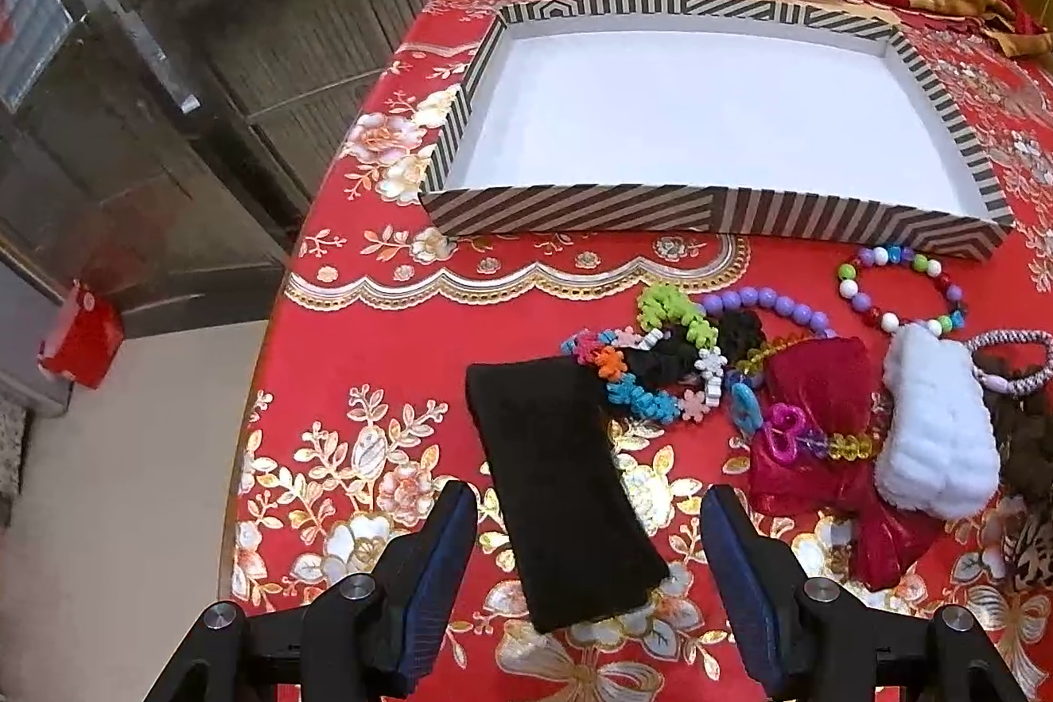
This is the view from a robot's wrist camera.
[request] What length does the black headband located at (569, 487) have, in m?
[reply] The real-world length of the black headband located at (569, 487) comes to approximately 0.103 m.
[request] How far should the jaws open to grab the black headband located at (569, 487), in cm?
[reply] The true width of the black headband located at (569, 487) is 4.5 cm.
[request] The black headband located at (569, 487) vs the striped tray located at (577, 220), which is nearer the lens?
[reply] When the black headband located at (569, 487) and the striped tray located at (577, 220) are compared by distance to the camera, the closer is the black headband.
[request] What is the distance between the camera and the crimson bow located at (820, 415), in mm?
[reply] Along the camera's viewing axis, the crimson bow located at (820, 415) is 176 mm out.
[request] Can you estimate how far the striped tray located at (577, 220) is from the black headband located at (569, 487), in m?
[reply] Between the black headband located at (569, 487) and the striped tray located at (577, 220), the distance is 0.136 m.
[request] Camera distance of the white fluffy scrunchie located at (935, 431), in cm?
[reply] The z-distance from the camera to the white fluffy scrunchie located at (935, 431) is 14.6 cm.
